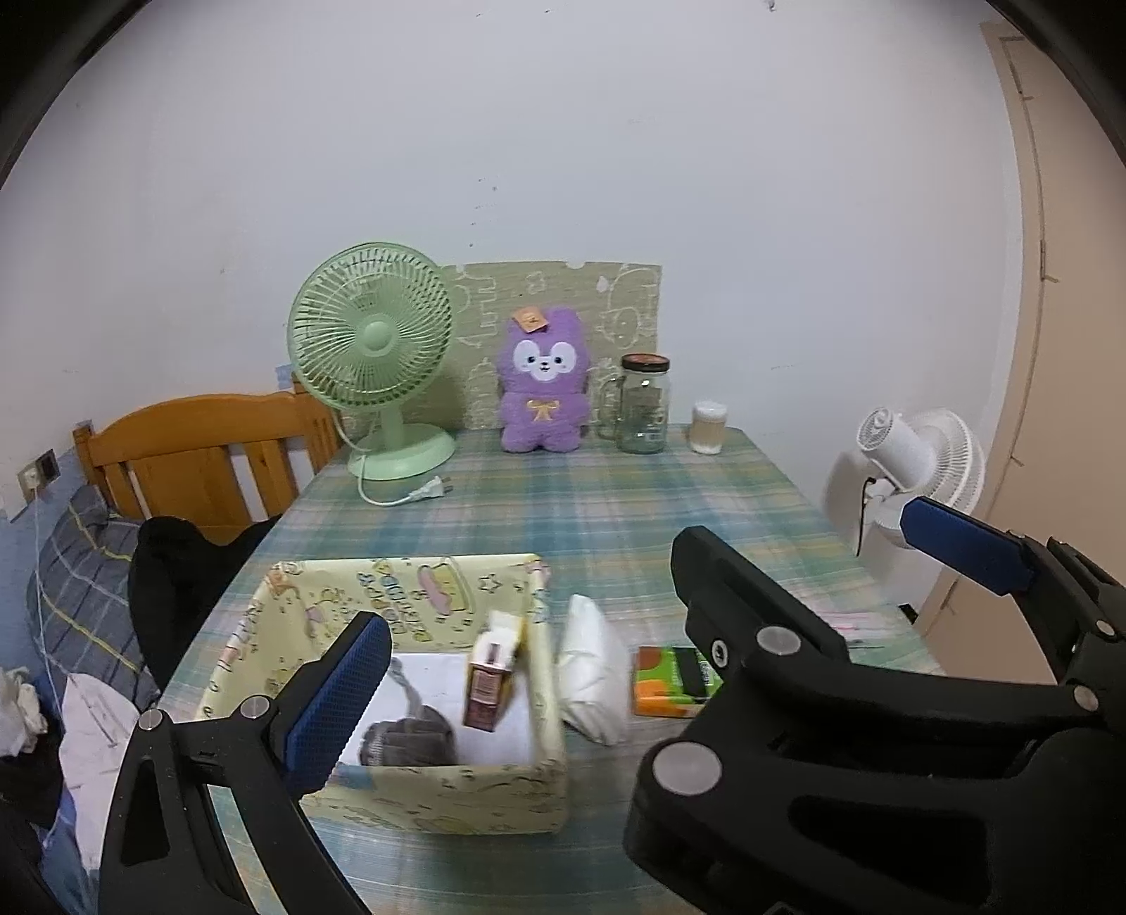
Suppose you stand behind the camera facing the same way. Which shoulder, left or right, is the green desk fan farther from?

Right

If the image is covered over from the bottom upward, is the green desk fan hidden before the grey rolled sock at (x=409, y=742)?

No

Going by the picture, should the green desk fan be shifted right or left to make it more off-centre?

Left

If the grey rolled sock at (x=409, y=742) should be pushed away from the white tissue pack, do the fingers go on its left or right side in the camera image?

Right

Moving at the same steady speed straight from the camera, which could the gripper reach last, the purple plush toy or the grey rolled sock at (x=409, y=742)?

The purple plush toy

